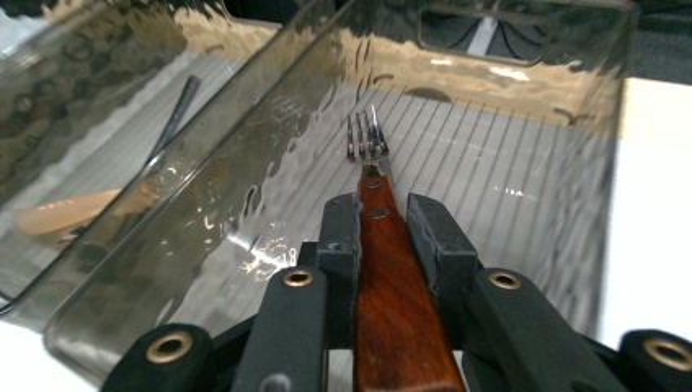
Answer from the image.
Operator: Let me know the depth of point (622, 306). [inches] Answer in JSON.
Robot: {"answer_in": 6.6}
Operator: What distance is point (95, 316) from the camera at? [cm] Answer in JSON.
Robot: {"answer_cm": 12.7}
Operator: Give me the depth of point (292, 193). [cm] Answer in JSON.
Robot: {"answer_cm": 22.9}
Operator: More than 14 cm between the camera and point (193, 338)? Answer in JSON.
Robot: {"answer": false}
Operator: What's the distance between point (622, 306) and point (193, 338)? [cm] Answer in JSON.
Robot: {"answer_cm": 19.3}
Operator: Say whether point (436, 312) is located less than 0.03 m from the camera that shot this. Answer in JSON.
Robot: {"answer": false}
